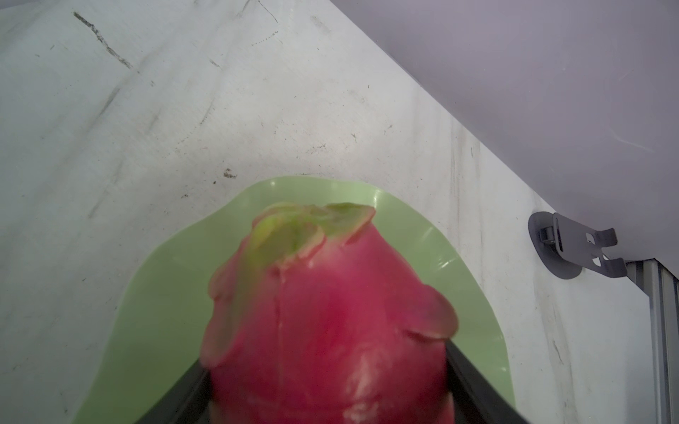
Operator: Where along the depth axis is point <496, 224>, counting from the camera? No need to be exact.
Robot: Roughly 287 mm from the viewpoint.
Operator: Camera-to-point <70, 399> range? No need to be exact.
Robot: Looks like 133 mm.
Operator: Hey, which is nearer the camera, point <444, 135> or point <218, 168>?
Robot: That's point <218, 168>.
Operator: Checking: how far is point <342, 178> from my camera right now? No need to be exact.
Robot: Estimated at 243 mm.
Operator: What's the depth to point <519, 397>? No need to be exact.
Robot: 215 mm or so.
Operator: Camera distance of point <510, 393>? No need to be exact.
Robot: Looks like 213 mm.
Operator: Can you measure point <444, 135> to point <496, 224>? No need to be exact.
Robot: roughly 123 mm
